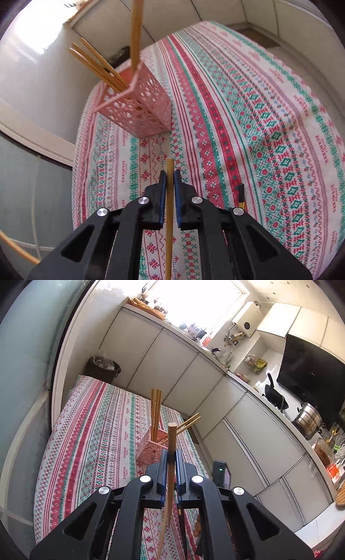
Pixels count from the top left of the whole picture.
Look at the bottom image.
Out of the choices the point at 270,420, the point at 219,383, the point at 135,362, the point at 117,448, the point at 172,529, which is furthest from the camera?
the point at 219,383

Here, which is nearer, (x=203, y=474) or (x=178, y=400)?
(x=203, y=474)

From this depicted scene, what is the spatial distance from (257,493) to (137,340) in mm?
1441

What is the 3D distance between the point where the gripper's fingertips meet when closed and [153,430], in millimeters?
261

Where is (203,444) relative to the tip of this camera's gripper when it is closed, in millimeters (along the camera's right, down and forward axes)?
(303, 199, 1135)

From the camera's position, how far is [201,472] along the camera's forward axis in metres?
0.517

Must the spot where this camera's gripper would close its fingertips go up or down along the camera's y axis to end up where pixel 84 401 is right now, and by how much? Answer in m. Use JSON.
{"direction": "up", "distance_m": 0.107}

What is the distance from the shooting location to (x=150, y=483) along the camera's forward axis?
0.079 m

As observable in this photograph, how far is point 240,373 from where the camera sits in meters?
1.547

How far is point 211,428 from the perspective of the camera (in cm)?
124.4

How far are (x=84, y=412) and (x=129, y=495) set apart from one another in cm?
41.8

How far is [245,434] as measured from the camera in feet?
2.991

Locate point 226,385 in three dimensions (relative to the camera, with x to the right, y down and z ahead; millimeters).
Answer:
(538, -354, 1224)

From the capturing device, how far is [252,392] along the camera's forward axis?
0.932 meters

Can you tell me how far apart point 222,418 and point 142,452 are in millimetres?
964

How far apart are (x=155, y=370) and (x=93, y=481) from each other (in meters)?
1.046

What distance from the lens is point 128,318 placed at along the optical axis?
0.759 metres

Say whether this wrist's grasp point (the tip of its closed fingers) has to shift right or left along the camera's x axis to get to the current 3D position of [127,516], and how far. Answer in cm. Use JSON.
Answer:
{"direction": "left", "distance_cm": 2.1}

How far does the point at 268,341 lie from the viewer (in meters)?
1.173

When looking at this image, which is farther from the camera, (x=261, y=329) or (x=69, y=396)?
(x=261, y=329)

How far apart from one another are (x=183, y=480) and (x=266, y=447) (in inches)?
36.14

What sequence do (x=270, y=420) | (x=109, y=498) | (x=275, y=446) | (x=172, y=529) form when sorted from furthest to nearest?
1. (x=270, y=420)
2. (x=275, y=446)
3. (x=172, y=529)
4. (x=109, y=498)

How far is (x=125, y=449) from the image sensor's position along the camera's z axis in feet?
1.270

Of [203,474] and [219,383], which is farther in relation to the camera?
[219,383]

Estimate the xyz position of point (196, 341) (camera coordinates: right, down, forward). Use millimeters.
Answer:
(279, -928, 1342)

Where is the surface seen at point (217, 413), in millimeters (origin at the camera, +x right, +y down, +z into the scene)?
(427, -66, 1229)

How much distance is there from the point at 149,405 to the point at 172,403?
2.421 ft
